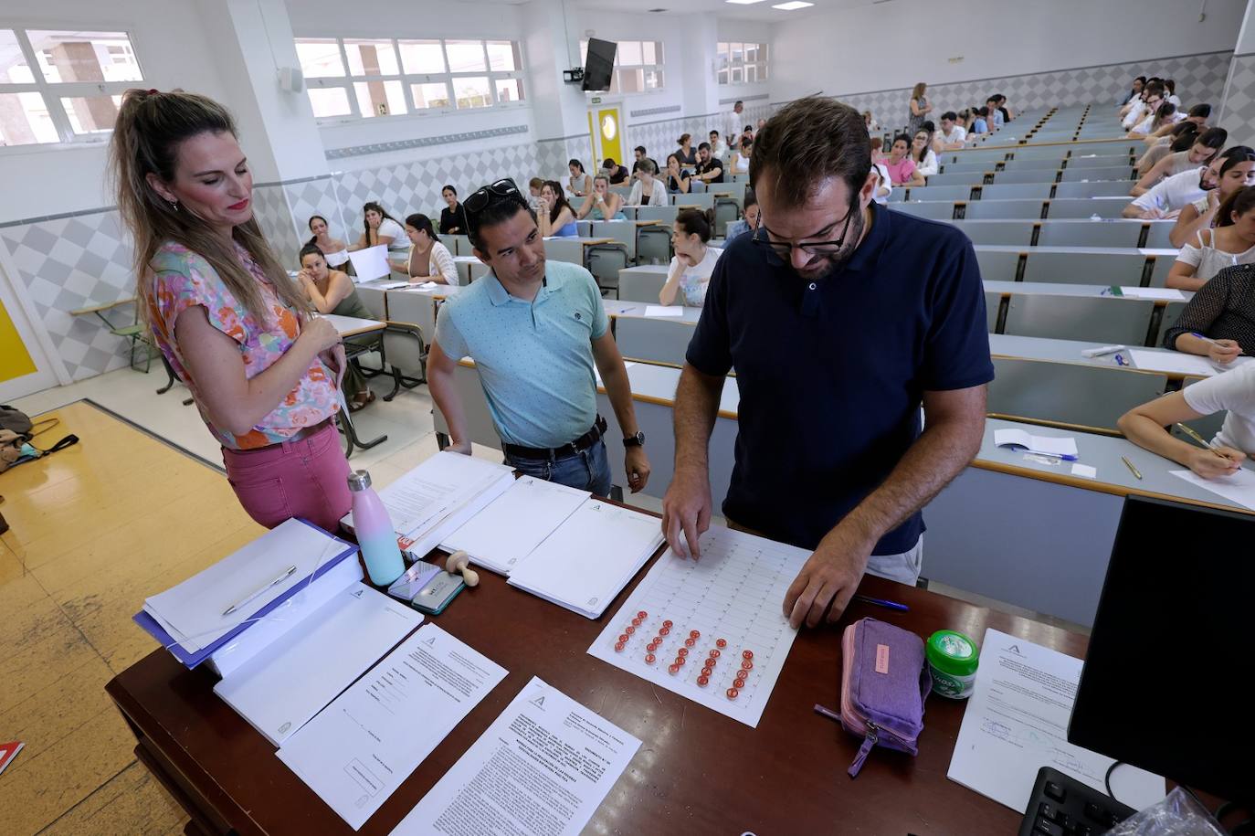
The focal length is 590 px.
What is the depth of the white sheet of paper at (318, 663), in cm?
100.4
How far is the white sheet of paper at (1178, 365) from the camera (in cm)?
223.8
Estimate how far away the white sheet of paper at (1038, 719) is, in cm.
79.2
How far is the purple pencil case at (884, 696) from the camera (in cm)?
80.3
